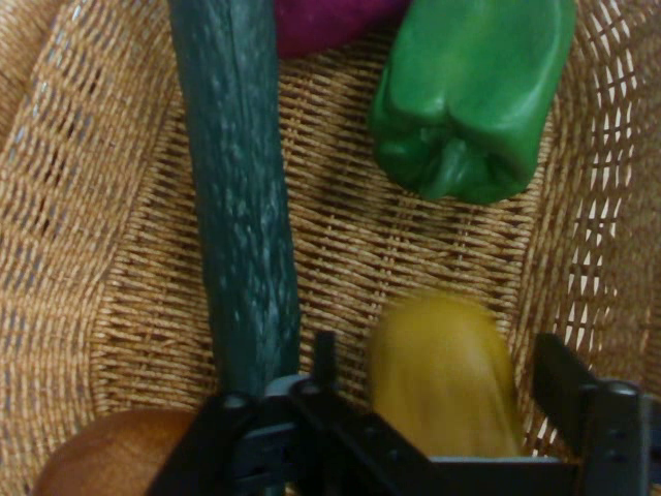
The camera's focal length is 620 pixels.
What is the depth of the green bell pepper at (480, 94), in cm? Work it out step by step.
Physical size: about 5.6 cm
Endpoints: (386, 67), (546, 113)
Apparent size = sqrt((546 - 386)^2 + (113 - 67)^2) = 166 px
Depth = focal length * physical size / apparent size = 620 * 5.6 / 166 = 20.9 cm
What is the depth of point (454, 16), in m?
0.21
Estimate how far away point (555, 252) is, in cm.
24.5
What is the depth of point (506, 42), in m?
0.21
